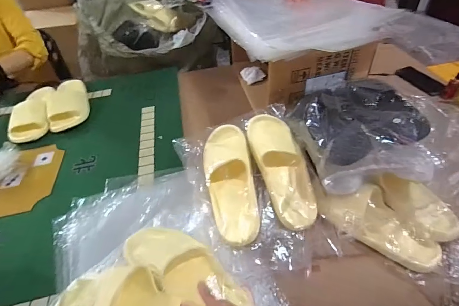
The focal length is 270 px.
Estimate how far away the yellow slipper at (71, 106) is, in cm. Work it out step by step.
Opposite edges: (68, 80), (68, 129)
Physical span across the view ≈ 16.2 cm
Span in pixels = 129 − 80 = 49 px
Distance from the camera = focal length × physical span / span in pixels = 270 × 16.2 / 49 = 89.3 cm
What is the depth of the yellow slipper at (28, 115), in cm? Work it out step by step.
Opposite edges: (33, 91), (33, 141)
Physical span across the view ≈ 15.7 cm
Span in pixels = 141 − 91 = 50 px
Distance from the camera = focal length × physical span / span in pixels = 270 × 15.7 / 50 = 84.8 cm
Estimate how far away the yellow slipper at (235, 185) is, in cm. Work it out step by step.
Opposite edges: (221, 125), (240, 246)
Physical span across the view ≈ 26.0 cm
Span in pixels = √((240 − 221)² + (246 − 125)²) = 122 px
Distance from the camera = focal length × physical span / span in pixels = 270 × 26.0 / 122 = 57.5 cm
